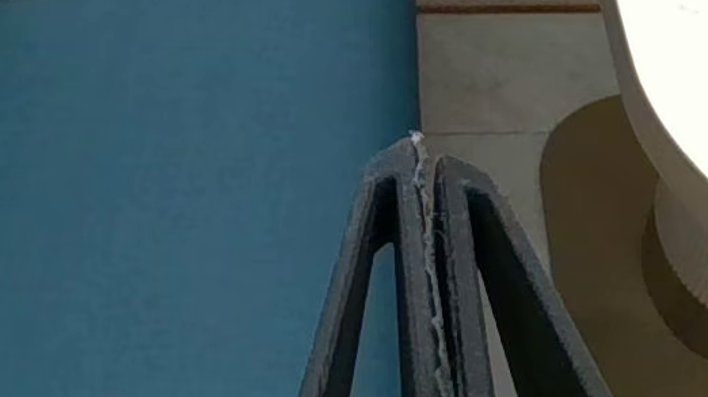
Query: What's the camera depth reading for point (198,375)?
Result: About 0.617 metres
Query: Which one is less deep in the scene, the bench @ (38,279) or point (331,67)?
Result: The bench @ (38,279)
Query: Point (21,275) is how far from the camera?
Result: About 0.681 metres
